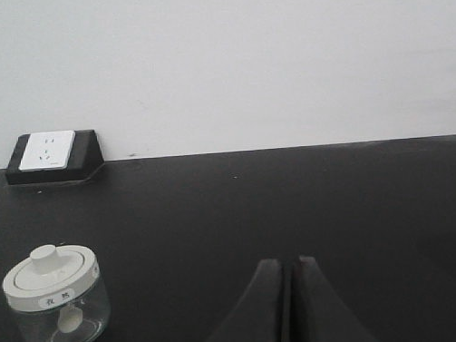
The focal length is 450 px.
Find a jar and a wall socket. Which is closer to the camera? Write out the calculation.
Jar: at (55, 294), depth ~ 39.3 cm
Wall socket: at (47, 151), depth ~ 84.0 cm
Depths: 39.3 < 84.0
Answer: jar
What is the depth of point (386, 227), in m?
0.59
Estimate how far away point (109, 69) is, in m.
0.83
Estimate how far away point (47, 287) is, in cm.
39.7
